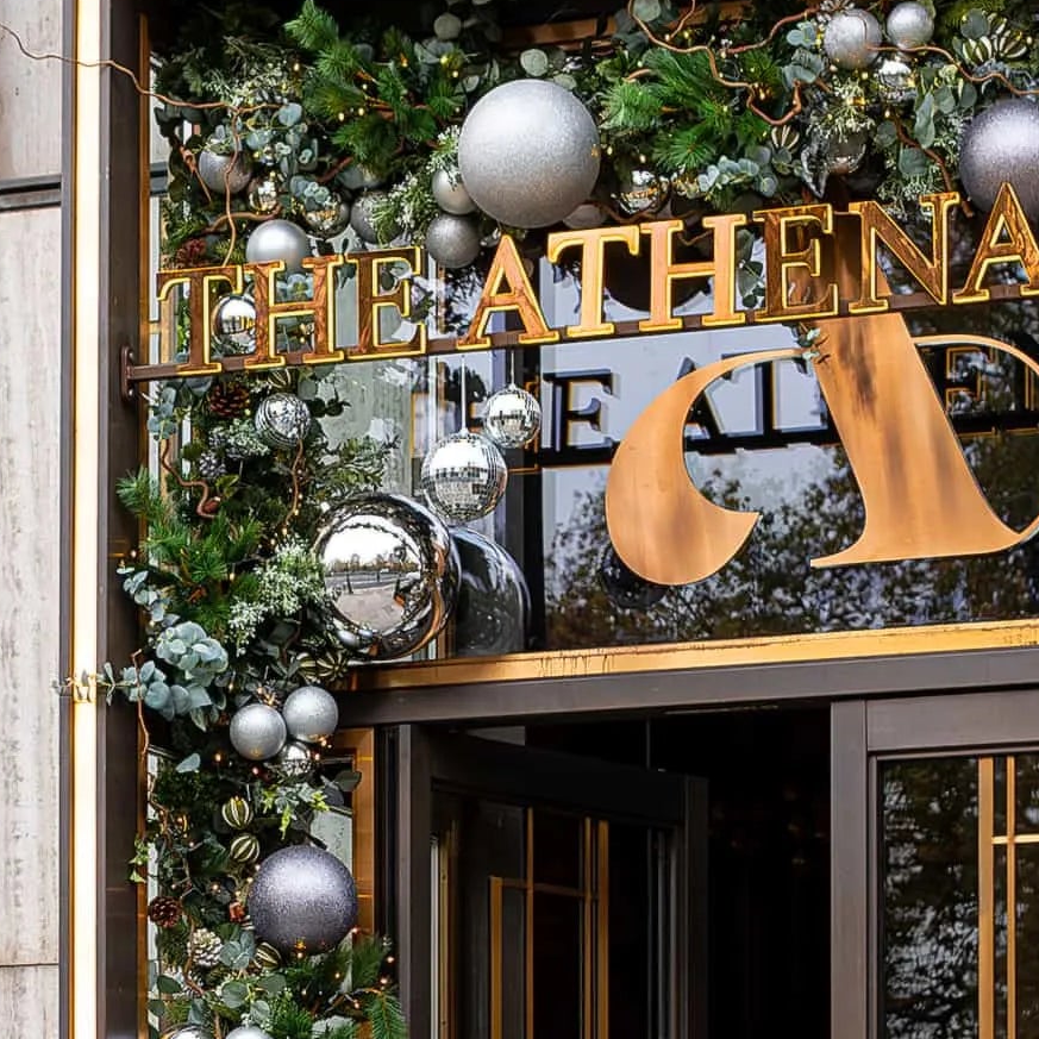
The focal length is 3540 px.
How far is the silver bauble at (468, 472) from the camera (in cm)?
646.1
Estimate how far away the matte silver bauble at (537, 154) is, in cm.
622.7
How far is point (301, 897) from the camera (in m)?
6.375
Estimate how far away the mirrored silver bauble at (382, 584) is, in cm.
639.8
